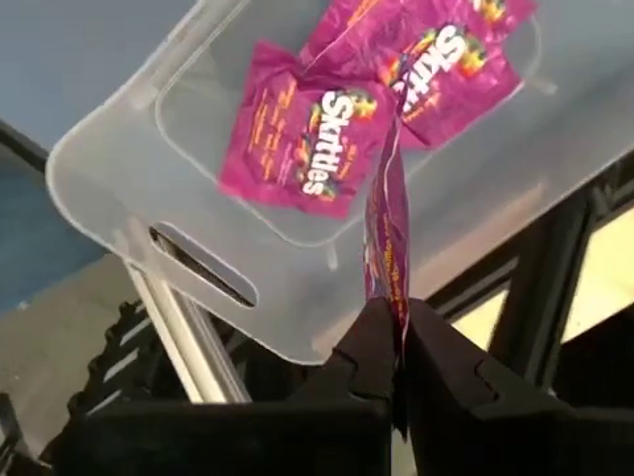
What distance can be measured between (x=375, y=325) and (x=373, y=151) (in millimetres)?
136

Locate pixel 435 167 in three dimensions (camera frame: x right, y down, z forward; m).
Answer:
(0.064, -0.038, 0.226)

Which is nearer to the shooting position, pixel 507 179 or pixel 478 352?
pixel 478 352

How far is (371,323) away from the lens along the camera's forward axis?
0.287 ft

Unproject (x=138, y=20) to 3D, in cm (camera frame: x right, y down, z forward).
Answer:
(-7.7, -9.4, 19.3)

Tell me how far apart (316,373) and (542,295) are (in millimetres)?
129

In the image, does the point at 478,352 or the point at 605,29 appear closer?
the point at 478,352

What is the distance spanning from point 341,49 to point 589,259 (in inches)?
8.70

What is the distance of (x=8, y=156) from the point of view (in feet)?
0.734

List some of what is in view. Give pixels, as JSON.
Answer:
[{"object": "clear bin", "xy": [108, 185]}, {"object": "magenta packet", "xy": [382, 226]}]

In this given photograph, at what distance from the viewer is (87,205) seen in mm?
159

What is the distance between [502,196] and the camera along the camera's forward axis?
200 mm

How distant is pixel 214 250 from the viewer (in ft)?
0.695

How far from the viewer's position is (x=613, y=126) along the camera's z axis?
15.8cm

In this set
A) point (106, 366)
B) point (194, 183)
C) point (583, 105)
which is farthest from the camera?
point (106, 366)

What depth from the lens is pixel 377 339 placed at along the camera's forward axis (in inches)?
3.10

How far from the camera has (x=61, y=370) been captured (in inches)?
48.12

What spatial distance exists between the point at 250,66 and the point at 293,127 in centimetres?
3.1
